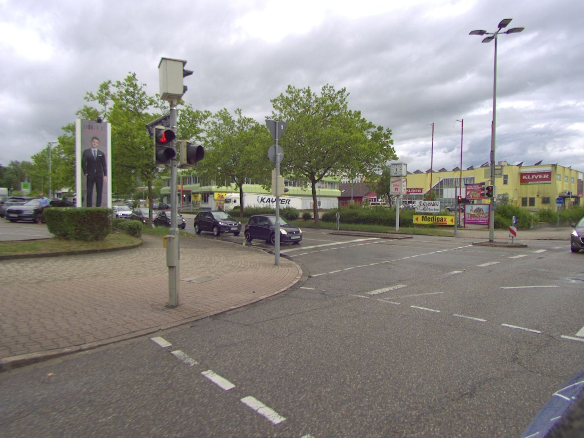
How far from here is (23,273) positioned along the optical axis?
7537 millimetres

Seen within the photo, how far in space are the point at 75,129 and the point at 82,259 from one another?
9794 mm

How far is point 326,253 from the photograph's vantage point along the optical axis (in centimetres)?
1525

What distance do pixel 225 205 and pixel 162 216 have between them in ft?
108

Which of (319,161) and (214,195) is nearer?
(319,161)

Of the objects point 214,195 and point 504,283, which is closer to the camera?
point 504,283

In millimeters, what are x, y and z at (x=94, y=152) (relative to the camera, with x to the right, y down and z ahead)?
(-9768, -3191, 17482)

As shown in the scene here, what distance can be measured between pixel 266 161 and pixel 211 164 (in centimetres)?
780

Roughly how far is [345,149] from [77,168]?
17.6 m

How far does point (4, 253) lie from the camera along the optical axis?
899cm

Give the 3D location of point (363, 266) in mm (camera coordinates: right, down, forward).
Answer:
(2171, 1393, 11161)

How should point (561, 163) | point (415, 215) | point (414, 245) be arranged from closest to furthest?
point (414, 245) < point (415, 215) < point (561, 163)

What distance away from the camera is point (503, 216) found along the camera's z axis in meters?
32.6

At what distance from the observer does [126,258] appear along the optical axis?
35.2ft

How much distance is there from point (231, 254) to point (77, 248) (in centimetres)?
528

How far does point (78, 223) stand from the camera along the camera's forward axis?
37.7 ft

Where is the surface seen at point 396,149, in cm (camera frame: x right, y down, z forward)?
(916, -590, 3222)

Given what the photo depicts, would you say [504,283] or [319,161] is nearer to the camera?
[504,283]

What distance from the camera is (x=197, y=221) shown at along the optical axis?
2538 centimetres

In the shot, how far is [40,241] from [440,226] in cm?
2920

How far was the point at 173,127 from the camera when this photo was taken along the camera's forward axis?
579cm

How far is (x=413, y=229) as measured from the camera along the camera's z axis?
1127 inches

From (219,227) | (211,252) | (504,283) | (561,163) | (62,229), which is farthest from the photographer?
(561,163)
